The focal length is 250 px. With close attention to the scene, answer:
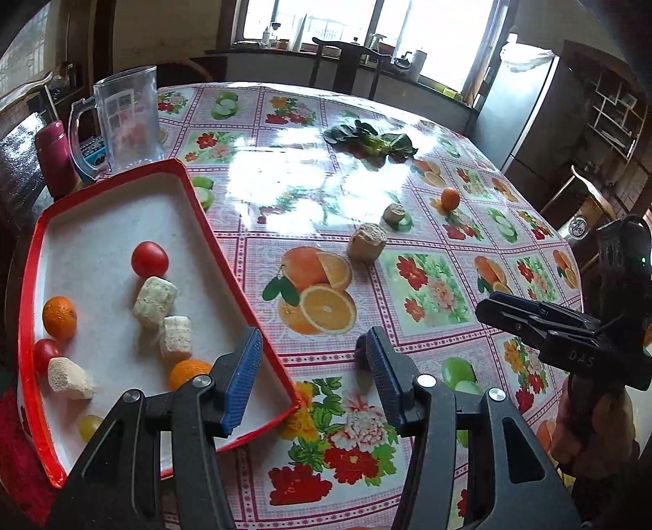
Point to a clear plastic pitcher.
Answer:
[126,118]

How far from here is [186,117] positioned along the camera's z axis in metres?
0.338

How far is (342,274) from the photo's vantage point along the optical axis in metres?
0.231

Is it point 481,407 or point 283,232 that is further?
point 283,232

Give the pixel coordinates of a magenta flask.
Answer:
[55,158]

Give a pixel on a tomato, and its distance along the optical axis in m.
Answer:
(150, 258), 0.170 m

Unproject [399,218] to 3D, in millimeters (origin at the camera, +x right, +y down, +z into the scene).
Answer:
(104, -60, 288)

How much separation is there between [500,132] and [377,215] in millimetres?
1608

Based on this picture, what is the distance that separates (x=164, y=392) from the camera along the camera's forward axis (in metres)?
0.135

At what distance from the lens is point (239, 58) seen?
1084mm

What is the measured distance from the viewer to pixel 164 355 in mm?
135

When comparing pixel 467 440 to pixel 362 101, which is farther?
pixel 362 101

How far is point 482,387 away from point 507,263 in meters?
0.228

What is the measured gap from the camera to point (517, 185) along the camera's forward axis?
44.35 inches

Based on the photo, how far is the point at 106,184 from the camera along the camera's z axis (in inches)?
8.33

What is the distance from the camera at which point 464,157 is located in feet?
1.584

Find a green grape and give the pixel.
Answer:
(90, 426)

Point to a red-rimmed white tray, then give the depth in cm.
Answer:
(197, 272), 19.9 cm

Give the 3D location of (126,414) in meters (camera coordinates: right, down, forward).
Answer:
(-0.060, 0.047, 0.053)

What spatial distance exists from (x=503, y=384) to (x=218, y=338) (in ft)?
0.895

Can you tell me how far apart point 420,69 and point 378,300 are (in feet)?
5.849

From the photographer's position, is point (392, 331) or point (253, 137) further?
point (253, 137)
